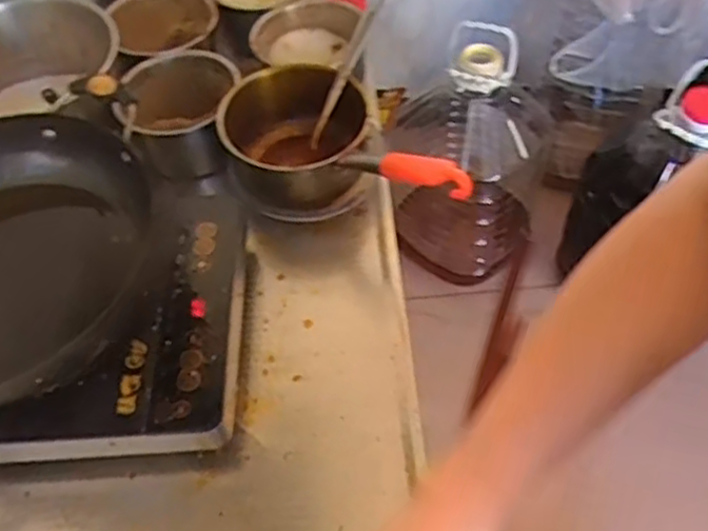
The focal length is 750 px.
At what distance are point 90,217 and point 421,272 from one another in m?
0.768

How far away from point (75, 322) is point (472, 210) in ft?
2.384

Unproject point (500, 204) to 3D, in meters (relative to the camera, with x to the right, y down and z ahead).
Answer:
(0.273, -0.113, 1.404)

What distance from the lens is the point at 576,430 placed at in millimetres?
332

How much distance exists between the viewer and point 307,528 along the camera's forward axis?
0.661m

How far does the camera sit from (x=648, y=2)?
3.565 ft

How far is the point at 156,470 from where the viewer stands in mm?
711

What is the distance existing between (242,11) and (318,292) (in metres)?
0.445

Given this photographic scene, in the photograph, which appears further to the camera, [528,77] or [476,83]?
[528,77]

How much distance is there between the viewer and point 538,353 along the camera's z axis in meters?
0.331

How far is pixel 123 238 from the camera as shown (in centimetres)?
76.6

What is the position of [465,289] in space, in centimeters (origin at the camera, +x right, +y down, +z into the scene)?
(22.5, 4.8, 152.8)

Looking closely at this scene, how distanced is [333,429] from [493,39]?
0.752 meters

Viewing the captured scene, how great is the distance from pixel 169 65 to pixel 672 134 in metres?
0.726

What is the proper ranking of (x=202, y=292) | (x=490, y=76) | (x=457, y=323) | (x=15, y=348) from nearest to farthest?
(x=202, y=292) → (x=15, y=348) → (x=490, y=76) → (x=457, y=323)

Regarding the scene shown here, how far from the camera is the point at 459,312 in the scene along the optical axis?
1.480 metres

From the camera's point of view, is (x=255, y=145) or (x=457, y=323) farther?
(x=457, y=323)

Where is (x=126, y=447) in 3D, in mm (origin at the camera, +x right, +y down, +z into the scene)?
(-200, 160, 666)

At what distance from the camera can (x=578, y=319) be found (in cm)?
33.1

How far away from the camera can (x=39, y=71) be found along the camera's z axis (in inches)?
39.03

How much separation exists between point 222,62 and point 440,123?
2.289 feet

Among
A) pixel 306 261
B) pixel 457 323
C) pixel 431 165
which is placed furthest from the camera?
pixel 457 323

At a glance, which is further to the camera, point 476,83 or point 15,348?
point 476,83
